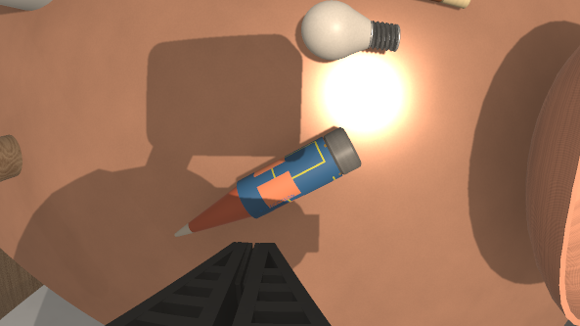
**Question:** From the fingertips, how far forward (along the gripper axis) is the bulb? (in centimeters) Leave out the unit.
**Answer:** 2.4

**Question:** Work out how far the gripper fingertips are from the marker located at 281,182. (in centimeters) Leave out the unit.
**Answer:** 3.6

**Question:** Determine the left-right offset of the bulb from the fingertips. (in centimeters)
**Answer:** right: 3.0

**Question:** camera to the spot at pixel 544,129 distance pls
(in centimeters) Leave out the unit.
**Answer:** 8.8

